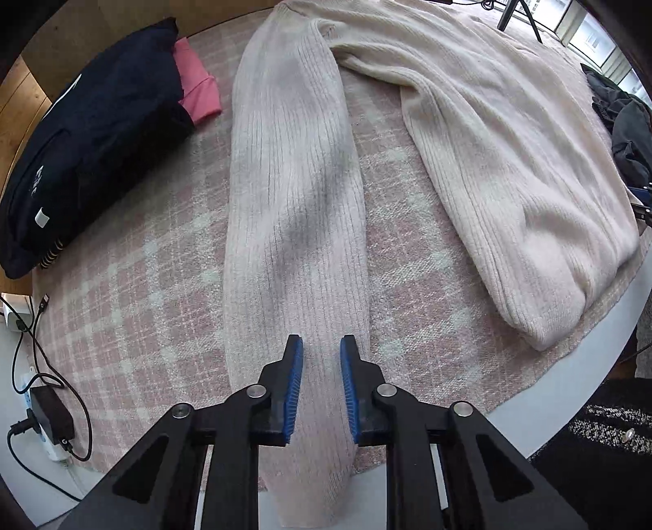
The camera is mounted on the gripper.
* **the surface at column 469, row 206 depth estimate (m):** 0.139
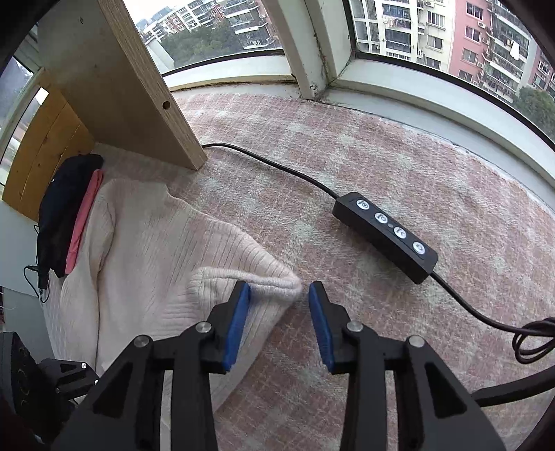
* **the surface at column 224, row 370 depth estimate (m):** 0.063
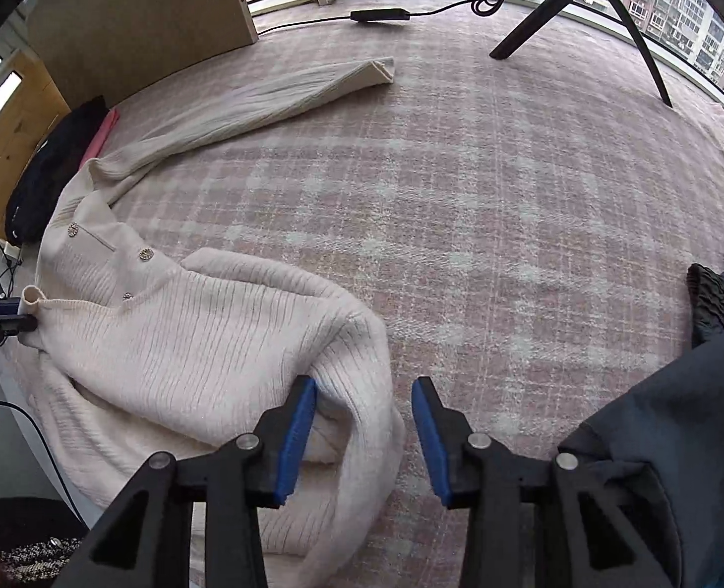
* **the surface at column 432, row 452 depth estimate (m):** 0.080
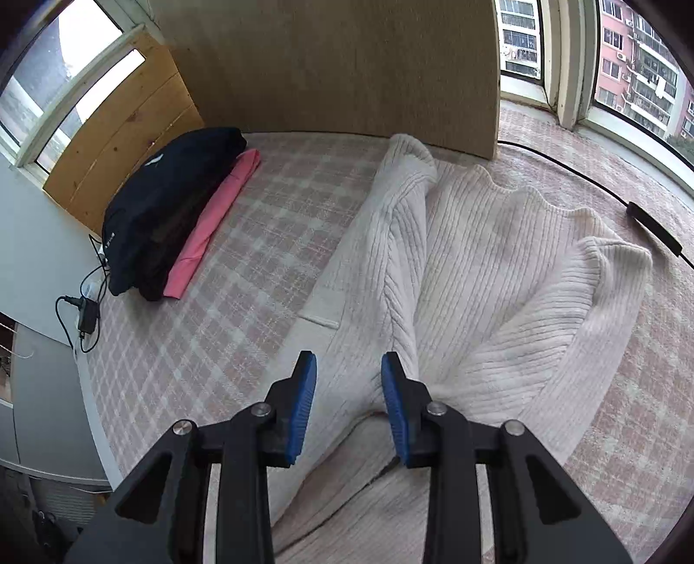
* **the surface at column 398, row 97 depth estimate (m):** 0.197
